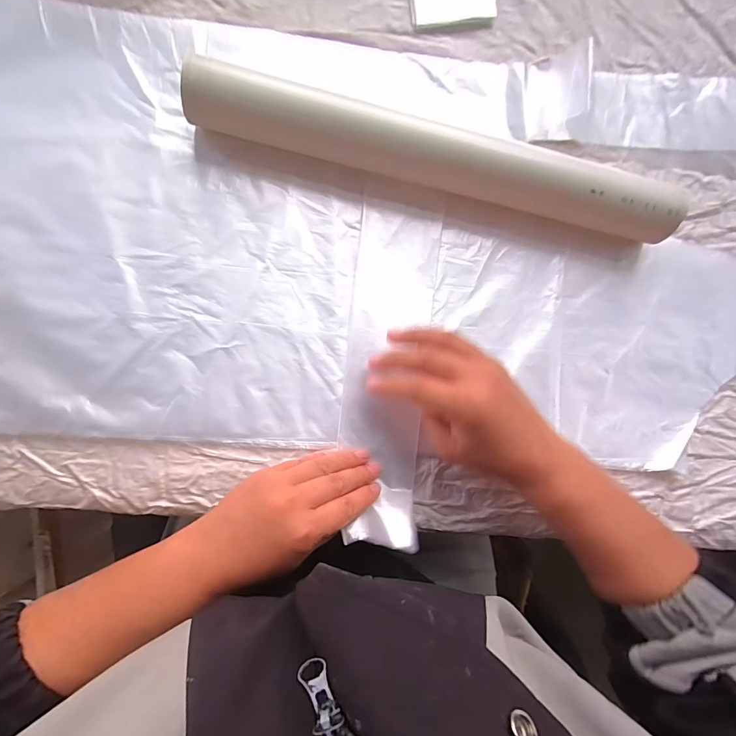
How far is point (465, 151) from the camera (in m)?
0.273
